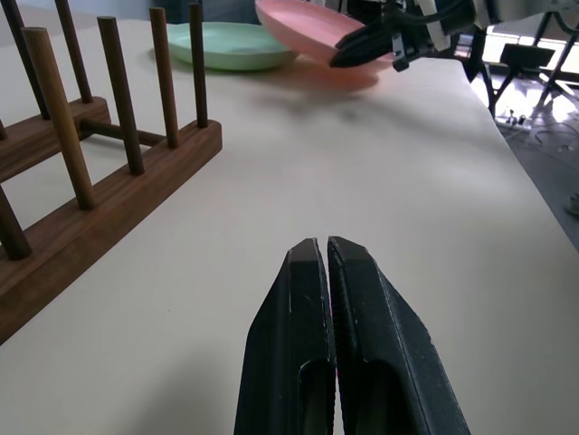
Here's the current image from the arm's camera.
Tell me the distance between the spot at (398, 33) and the spot at (316, 263).
1: 348 millimeters
2: 695 millimeters
Answer: 1: 348 millimeters
From this vantage point, how far off is the spot at (516, 195)?
1: 268 millimeters
2: 2596 millimeters
3: 572 millimeters
4: 1218 millimeters
Answer: 1: 268 millimeters
How far does the spot at (198, 142) lie from the point of view of this shot?
1: 134 millimeters
2: 262 millimeters
Answer: 2: 262 millimeters
